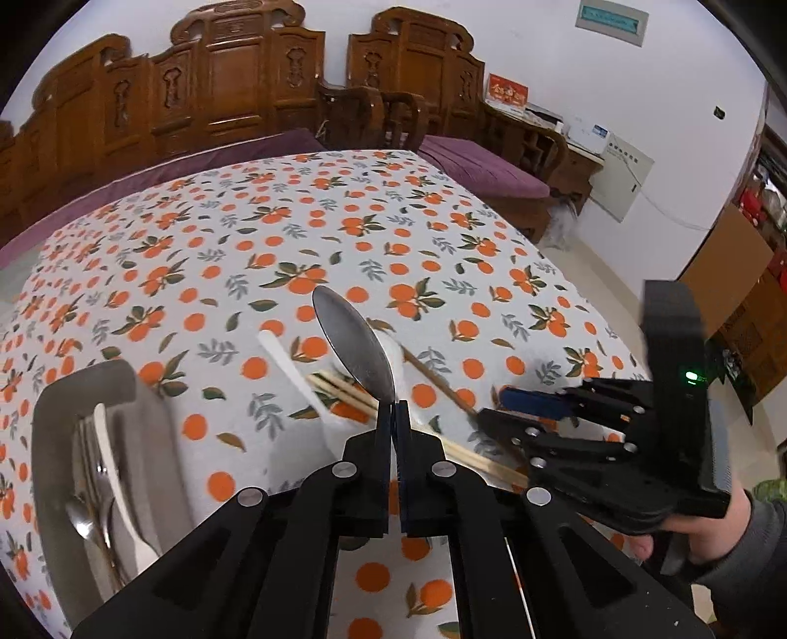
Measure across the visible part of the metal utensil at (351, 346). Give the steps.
True size ≈ 1.8 cm
Opposite edges: (337, 355), (374, 332)
Size in the image = sqrt((374 - 337)^2 + (355 - 332)^2) = 44 px
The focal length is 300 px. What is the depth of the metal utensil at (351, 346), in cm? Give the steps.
Distance from the camera = focal length * true size / size in the image = 300 * 1.8 / 44 = 12.3 cm
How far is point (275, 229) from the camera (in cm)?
33.5
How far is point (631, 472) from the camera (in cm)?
10.1
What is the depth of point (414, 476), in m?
0.083
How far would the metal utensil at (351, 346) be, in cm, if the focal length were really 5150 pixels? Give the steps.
Distance from the camera = focal length * true size / size in the image = 5150 * 1.8 / 44 = 210.7 cm
